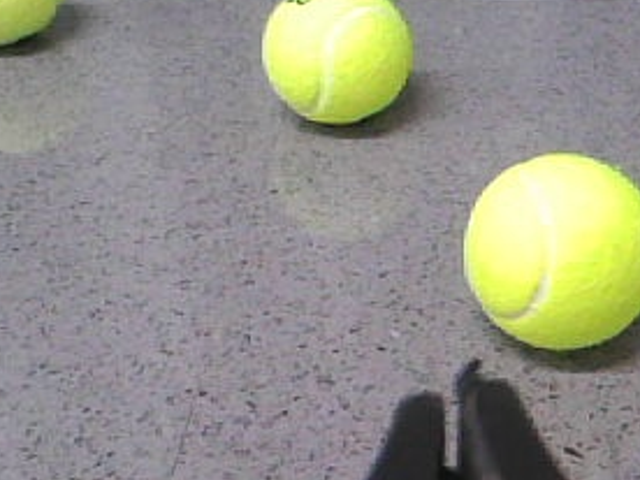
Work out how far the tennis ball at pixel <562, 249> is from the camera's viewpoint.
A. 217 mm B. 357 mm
B. 357 mm
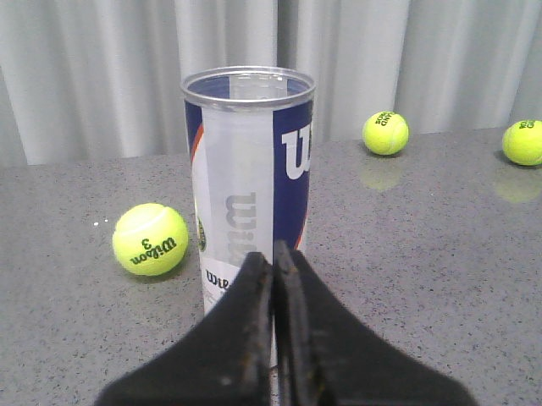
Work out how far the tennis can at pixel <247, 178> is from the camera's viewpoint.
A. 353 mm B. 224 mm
B. 224 mm
